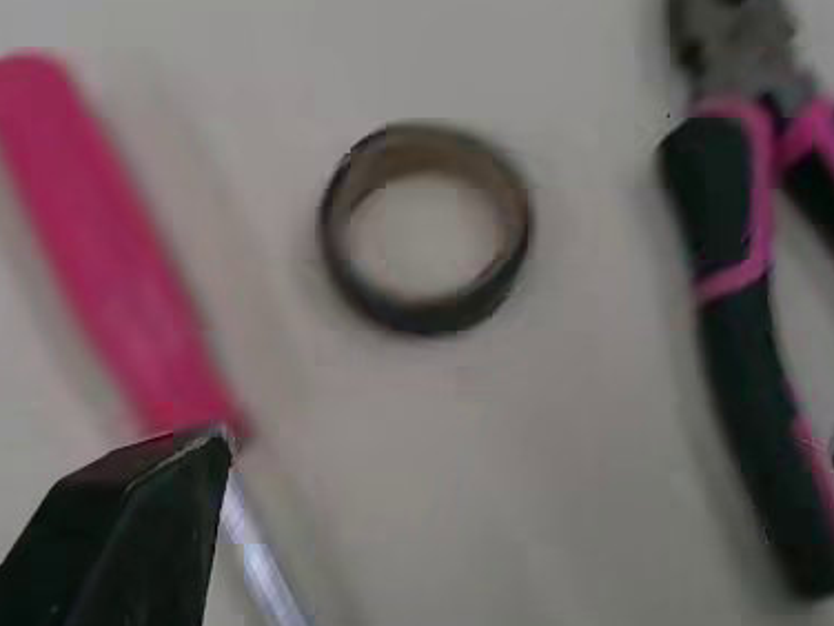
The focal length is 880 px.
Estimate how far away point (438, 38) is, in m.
0.189
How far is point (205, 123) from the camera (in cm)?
17.8
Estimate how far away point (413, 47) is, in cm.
18.8
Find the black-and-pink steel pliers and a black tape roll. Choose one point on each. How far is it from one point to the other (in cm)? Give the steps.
Black-and-pink steel pliers: at (759, 127), depth: about 17.3 cm
Black tape roll: at (404, 149), depth: about 17.5 cm
Difference across the image: about 7.0 cm
Depth difference = 17.5 - 17.3 = 0.2 cm
Distance = sqrt(difference across the image^2 + depth difference^2) = sqrt(7.0^2 + 0.2^2) = 7.0 cm
